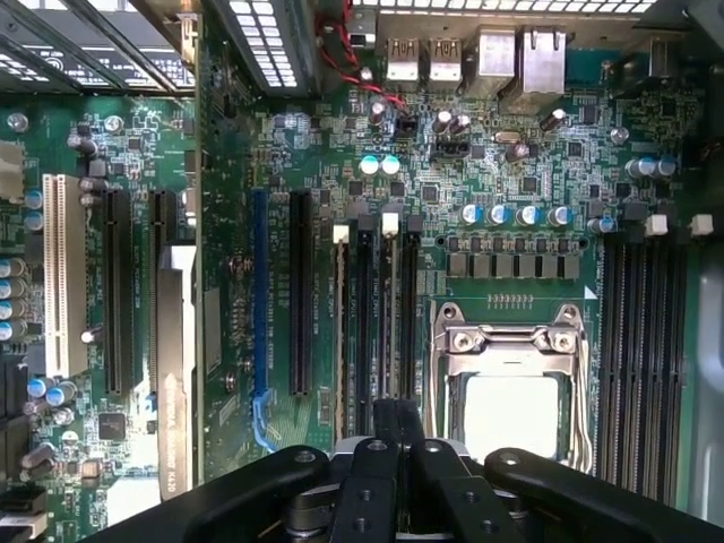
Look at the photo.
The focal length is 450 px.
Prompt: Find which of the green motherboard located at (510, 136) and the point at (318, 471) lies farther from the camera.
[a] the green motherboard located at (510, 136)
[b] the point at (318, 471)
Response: a

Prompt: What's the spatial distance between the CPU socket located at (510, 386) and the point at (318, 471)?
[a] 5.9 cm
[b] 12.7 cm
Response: b

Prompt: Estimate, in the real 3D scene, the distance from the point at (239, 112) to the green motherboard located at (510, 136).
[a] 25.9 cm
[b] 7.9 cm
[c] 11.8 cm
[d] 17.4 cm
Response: c

